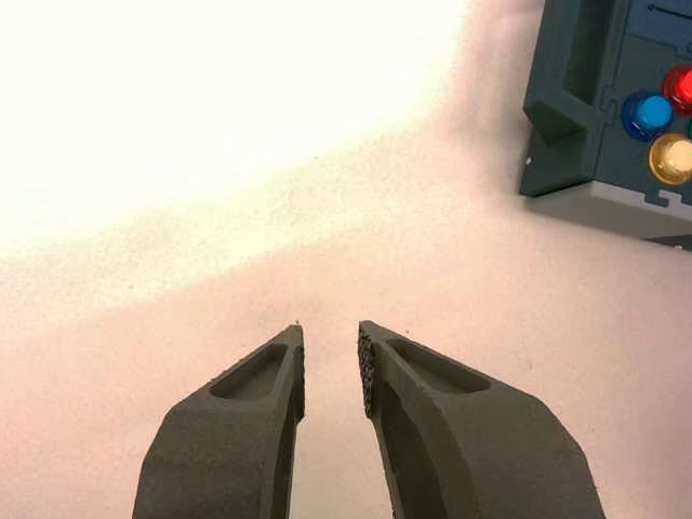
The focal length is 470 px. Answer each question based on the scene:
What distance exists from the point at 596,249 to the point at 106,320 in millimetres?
405

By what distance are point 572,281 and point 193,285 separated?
312mm

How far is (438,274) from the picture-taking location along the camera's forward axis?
39.1 cm

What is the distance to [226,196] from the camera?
0.365 m

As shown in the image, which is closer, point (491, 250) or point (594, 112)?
point (594, 112)

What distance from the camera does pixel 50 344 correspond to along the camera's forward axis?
34.0 centimetres

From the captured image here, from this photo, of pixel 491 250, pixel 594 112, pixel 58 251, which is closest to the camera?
pixel 594 112

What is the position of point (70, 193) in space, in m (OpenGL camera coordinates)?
(-0.215, 0.052, -0.346)

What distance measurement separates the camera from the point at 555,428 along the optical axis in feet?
0.253

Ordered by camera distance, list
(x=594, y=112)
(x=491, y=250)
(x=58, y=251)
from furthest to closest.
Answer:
(x=491, y=250)
(x=58, y=251)
(x=594, y=112)

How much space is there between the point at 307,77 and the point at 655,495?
45.4cm

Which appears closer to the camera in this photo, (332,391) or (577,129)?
(577,129)

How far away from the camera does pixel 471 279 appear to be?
396mm

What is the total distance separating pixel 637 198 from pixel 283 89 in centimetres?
26.4

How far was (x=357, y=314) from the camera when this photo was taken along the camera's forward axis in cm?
38.0

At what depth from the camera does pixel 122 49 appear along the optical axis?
35.6 centimetres

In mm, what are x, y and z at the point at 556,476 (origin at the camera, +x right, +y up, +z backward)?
(31, -32, -73)

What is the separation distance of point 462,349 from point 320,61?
263mm

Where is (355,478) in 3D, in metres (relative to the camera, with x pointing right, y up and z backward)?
(0.007, -0.176, -0.375)

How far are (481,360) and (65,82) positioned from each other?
0.402 m

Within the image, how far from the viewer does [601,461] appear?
409 mm

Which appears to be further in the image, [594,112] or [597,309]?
[597,309]

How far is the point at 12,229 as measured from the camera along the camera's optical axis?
0.338 meters
